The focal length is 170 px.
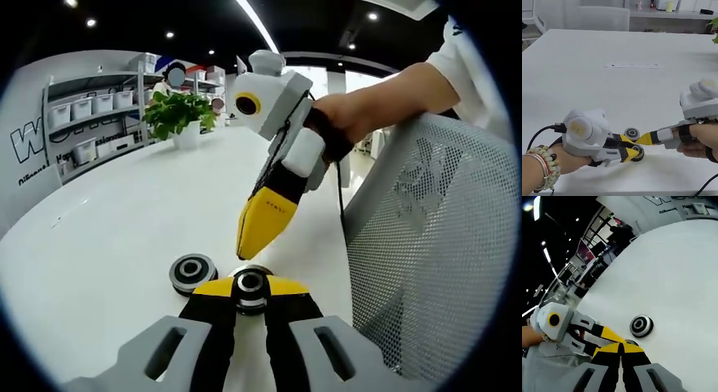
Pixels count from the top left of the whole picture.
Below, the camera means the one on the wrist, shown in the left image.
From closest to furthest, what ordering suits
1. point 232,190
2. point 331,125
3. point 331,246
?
1. point 331,125
2. point 331,246
3. point 232,190

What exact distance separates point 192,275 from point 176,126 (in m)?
0.732

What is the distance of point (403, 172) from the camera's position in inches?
5.79

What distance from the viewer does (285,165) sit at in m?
0.109

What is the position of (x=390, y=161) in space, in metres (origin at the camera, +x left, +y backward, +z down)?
(-0.174, -0.172, -0.048)

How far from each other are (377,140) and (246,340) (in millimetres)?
4675

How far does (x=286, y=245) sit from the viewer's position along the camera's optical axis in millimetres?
183

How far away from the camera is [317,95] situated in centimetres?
462.5

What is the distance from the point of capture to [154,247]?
17.5 centimetres

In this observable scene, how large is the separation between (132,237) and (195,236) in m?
0.097

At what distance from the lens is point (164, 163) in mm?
530

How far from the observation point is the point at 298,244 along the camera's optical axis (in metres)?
0.184

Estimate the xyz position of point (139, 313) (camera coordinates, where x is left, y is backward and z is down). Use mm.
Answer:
(101, -99, 99)

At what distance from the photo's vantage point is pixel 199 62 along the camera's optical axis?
340.1 centimetres

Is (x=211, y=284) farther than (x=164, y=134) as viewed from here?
No

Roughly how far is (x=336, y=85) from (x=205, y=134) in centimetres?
545.0

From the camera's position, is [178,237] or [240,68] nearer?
[178,237]
